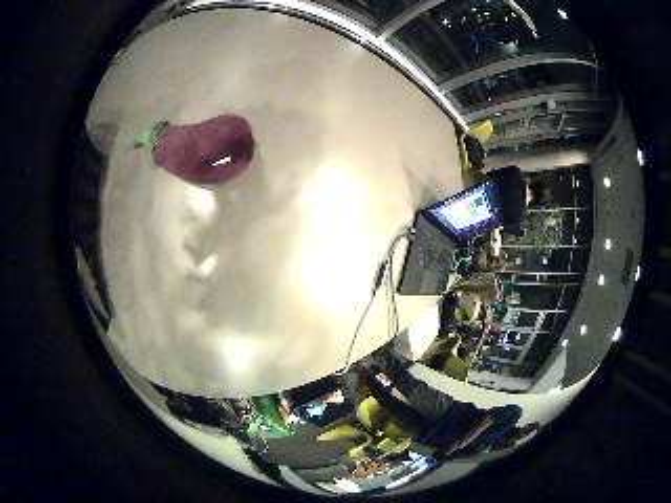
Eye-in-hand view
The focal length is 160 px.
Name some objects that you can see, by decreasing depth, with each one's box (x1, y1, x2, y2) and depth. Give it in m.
yellow chair: [455, 296, 482, 323]; 2.046 m
yellow chair: [459, 119, 495, 187]; 1.514 m
black laptop: [396, 180, 501, 296]; 0.547 m

